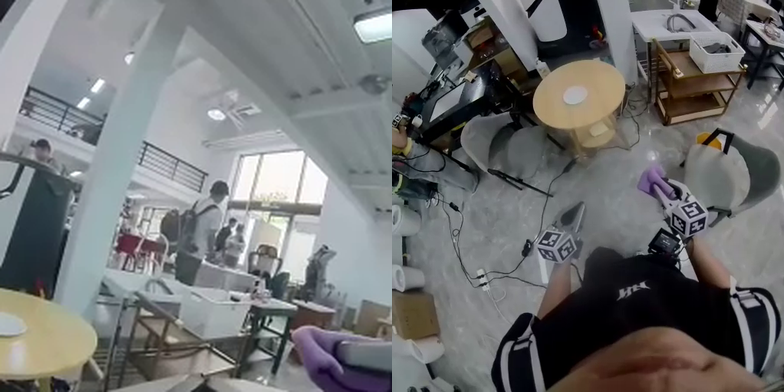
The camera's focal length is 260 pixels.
- Between pixel 330,99 and pixel 53,198, how far is it?
[A] 120 cm [B] 501 cm [C] 59 cm [D] 246 cm
- [D]
- Is the plate at pixel 1,322 at a shallower depth than pixel 325,84?
[A] No [B] Yes
- [B]
- Report the depth value at pixel 359,194.
[A] 400 cm [B] 2782 cm [C] 763 cm [D] 1457 cm
- [A]
- How far into the scene is pixel 330,99, counting from the camera?
[A] 341 cm [B] 152 cm [C] 228 cm [D] 510 cm
- [C]
- I'd like the distance from the camera to pixel 53,198.
[A] 162 cm [B] 255 cm
- [A]
- If you measured from the camera, would pixel 92,201 or pixel 295,109 be closer?
[A] pixel 295,109 [B] pixel 92,201
- [B]
- Guess how far pixel 127,136 is from the lens.
[A] 284 cm [B] 81 cm [C] 43 cm [D] 152 cm
- [D]
